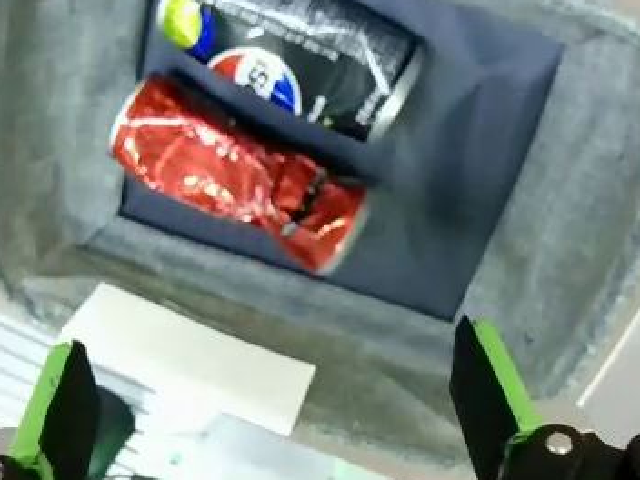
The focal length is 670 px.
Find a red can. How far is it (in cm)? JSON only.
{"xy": [235, 173], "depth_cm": 31.7}
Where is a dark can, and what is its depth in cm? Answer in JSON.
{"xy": [299, 46], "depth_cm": 29.2}
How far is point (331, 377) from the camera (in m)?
0.339
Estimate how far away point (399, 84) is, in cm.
29.5
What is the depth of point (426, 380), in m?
0.346
